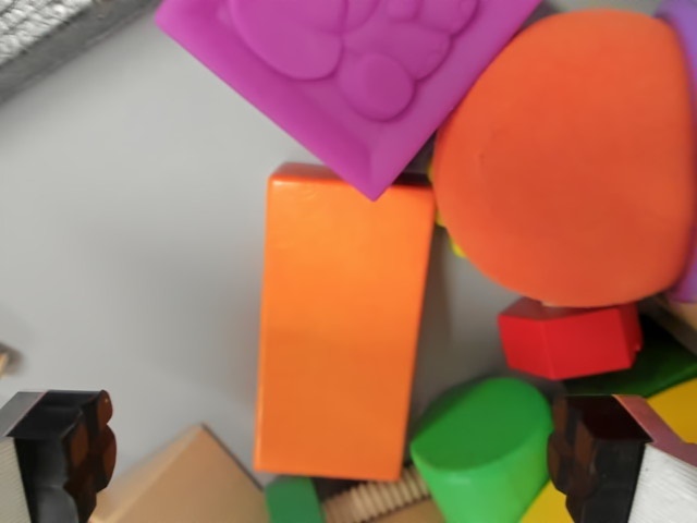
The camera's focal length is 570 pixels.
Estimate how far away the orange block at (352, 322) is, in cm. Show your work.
Physical size: about 4.3 cm
Opposite edges: (262, 317), (418, 327)
Apparent size = sqrt((418 - 262)^2 + (327 - 317)^2) = 156 px
Distance from the camera = focal length * physical size / apparent size = 570 * 4.3 / 156 = 15.7 cm
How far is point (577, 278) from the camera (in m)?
0.102
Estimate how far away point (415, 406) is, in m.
0.183
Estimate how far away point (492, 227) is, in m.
0.104
